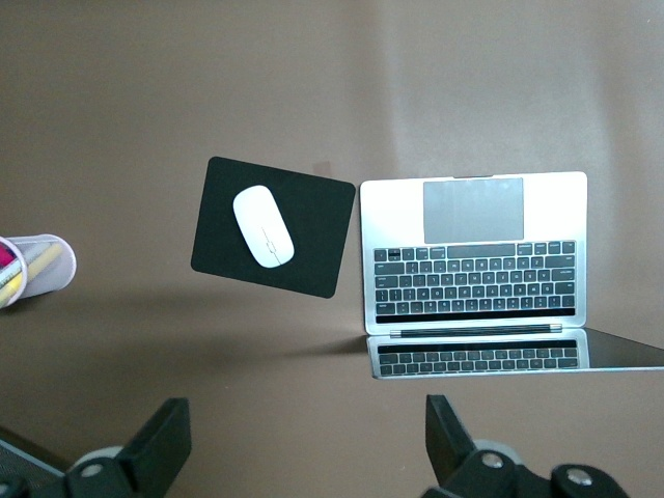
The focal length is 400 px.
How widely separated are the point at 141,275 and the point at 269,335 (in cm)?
19.9

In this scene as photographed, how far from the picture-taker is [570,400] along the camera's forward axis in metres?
0.557

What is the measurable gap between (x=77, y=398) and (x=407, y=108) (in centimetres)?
62.4

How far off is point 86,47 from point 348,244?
0.446 meters

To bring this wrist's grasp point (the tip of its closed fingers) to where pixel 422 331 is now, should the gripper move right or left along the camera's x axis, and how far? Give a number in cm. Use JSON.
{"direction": "right", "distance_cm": 13.1}

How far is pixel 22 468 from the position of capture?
0.538 metres

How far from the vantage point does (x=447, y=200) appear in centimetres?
53.9

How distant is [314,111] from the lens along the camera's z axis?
0.541 meters

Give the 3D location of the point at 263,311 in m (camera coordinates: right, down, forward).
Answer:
(-0.101, 0.081, 0.562)

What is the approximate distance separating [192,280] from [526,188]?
0.473 m

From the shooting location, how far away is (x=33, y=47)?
545mm

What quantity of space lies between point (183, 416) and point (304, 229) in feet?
1.369

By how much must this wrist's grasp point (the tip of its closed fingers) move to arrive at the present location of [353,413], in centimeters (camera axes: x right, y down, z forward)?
(3.6, 16.5, 40.4)

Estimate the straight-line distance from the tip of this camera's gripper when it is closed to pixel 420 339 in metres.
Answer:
0.394

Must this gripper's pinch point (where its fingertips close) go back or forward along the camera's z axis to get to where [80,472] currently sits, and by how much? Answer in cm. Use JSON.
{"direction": "back", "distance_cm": 6.3}

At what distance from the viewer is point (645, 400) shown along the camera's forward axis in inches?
21.81

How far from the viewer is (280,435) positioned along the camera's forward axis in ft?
1.884

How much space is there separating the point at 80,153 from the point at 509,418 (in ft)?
2.316

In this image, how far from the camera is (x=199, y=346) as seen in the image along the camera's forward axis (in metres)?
0.568

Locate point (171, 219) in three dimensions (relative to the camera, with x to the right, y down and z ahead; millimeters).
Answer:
(-227, -47, 557)

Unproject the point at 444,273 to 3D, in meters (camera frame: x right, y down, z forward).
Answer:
(0.148, 0.027, 0.546)

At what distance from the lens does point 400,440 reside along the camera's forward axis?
1.867ft
